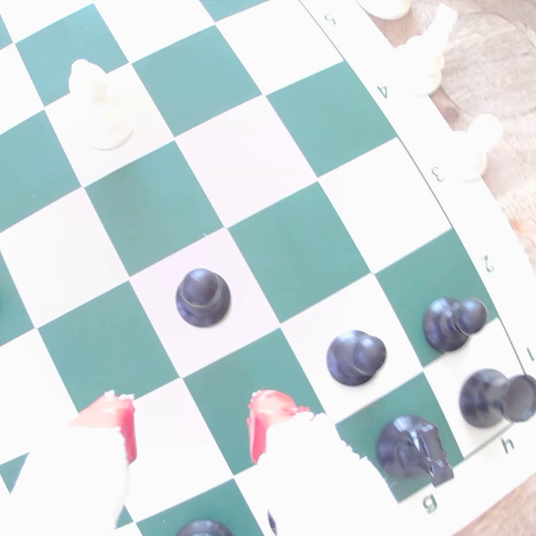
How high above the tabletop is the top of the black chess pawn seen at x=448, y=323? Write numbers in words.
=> Three centimetres.
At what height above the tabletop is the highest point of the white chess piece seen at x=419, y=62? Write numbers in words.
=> Four centimetres.
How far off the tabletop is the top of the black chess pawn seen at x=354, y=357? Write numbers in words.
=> Three centimetres.
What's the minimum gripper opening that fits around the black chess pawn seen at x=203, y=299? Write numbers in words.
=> Two centimetres.
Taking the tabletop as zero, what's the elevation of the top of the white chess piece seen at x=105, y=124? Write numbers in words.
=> Four centimetres.
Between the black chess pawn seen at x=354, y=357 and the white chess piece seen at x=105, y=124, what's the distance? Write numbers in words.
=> Eleven centimetres.
